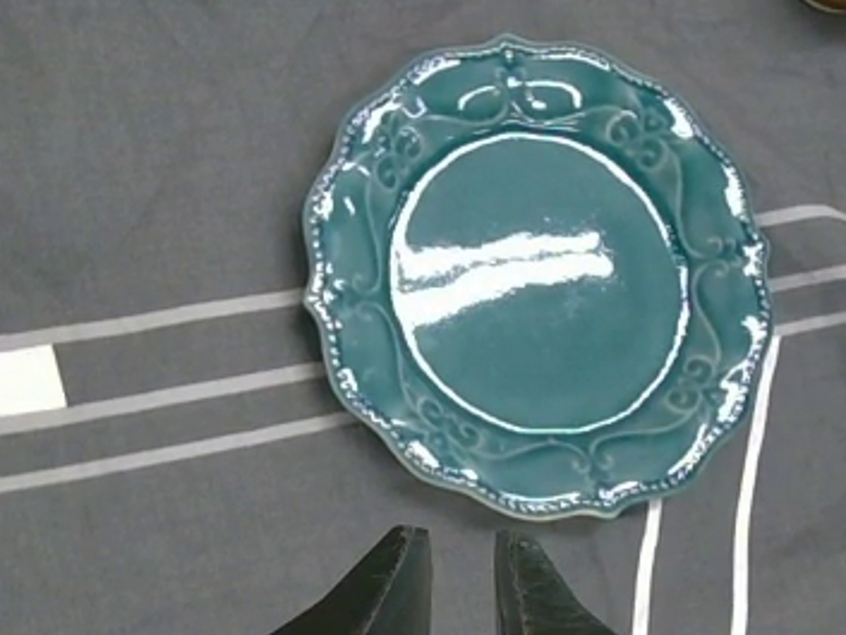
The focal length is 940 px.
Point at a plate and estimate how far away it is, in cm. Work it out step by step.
Position in the image: (538, 298)
Edge pixels: (538, 44), (538, 516)
Size in the image = 516 - 44 = 472 px
Real size ~ 20.2 cm
Depth = focal length * real size / size in the image = 940 * 20.2 / 472 = 40.2 cm
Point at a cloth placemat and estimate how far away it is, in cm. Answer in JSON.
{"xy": [37, 94], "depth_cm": 35.0}
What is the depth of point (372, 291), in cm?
37.3
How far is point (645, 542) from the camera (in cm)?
40.6
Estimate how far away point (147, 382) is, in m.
0.353
